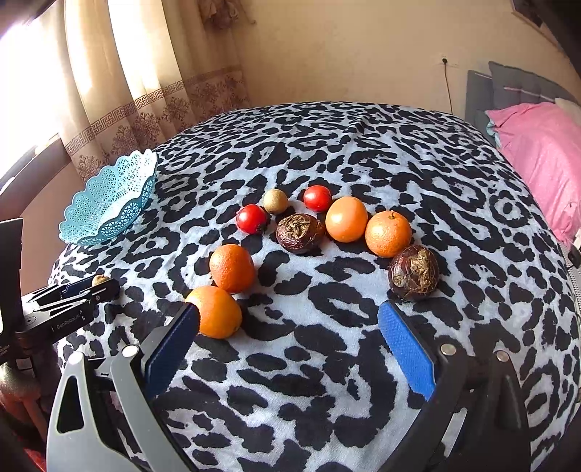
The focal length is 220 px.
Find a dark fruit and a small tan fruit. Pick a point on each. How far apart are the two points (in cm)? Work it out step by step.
Dark fruit: at (414, 272), depth: about 14.0 cm
Small tan fruit: at (275, 202), depth: about 22.4 cm
Difference across the image: about 12.0 cm
Depth difference = 22.4 - 14.0 = 8.4 cm
Total distance = sqrt(difference across the image^2 + depth difference^2) = sqrt(12.0^2 + 8.4^2) = 14.6 cm
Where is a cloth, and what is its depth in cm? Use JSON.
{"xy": [307, 389], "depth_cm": 11.7}
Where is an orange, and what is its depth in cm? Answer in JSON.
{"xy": [220, 313], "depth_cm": 14.0}
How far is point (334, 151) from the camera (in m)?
0.294
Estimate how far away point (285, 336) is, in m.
0.150
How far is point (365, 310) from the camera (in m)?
0.153
